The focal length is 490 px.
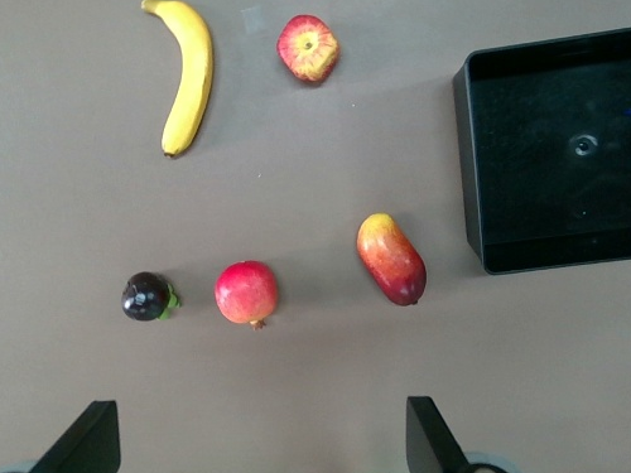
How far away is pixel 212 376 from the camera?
67.8 cm

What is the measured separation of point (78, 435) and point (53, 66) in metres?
0.61

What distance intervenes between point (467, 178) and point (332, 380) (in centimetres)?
32.4

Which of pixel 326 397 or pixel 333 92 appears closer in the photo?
pixel 333 92

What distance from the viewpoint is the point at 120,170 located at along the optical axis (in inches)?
24.59

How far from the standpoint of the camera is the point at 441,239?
0.64 meters

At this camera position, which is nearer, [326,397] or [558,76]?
[558,76]

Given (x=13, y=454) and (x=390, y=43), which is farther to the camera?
(x=13, y=454)

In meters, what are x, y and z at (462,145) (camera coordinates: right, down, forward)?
(0.170, -0.106, 0.571)

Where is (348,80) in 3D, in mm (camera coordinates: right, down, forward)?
(41, -194, 602)

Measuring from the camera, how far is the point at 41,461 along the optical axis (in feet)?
0.38

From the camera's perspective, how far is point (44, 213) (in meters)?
0.64

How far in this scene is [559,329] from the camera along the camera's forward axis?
2.171ft

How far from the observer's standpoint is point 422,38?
0.59 m

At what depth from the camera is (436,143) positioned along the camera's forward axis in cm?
61.6

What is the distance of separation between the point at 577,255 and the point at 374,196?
249 millimetres

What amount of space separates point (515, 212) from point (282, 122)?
1.039 ft

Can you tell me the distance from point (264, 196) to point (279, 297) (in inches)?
5.38

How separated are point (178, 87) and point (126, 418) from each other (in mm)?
466

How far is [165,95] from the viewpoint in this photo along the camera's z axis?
0.61 metres

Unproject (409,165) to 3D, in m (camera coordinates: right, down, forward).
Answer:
(0.118, -0.090, 0.621)
